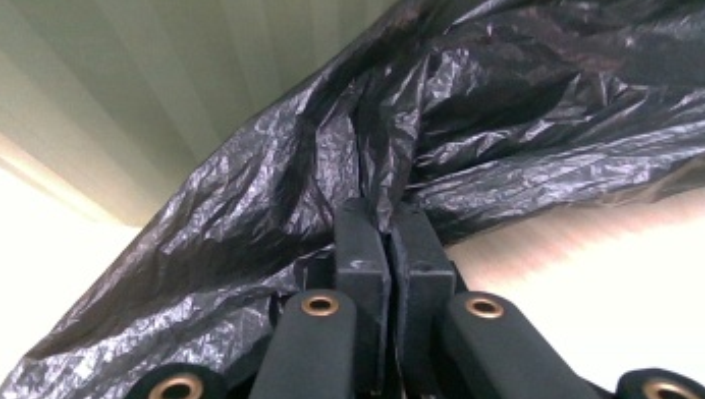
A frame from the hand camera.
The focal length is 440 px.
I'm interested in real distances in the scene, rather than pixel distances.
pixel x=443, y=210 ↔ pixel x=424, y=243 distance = 31mm
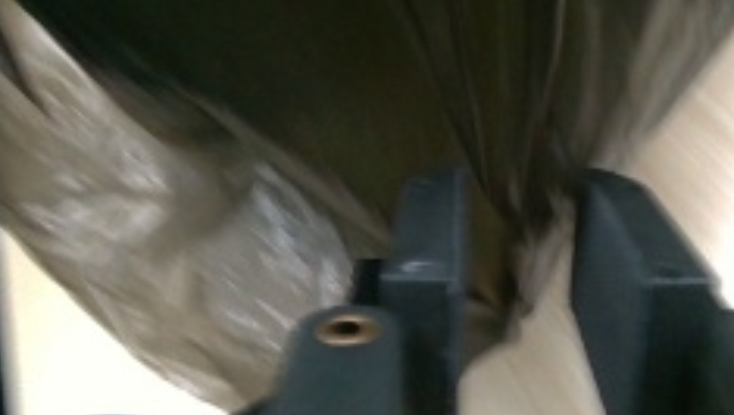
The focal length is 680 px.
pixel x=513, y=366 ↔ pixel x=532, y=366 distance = 5mm
